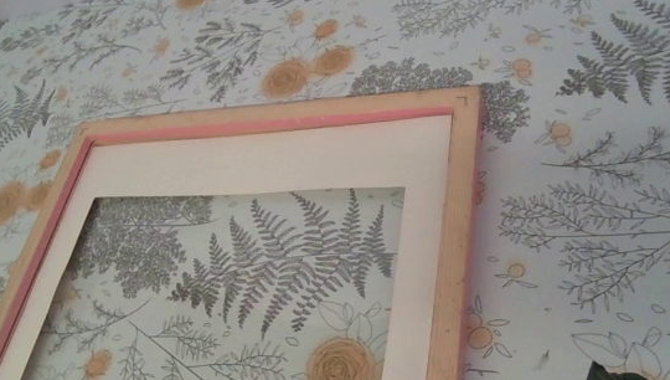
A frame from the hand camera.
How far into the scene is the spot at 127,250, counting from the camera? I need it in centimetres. approximately 39.5 cm
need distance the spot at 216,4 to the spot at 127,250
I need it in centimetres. approximately 25.7 cm
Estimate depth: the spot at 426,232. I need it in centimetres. approximately 31.8 cm
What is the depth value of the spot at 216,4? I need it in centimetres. approximately 52.0 cm
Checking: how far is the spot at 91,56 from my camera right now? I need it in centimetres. approximately 54.9 cm
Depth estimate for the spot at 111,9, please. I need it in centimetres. approximately 58.4 cm
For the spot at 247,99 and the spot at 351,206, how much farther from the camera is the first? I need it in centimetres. approximately 8.8 cm
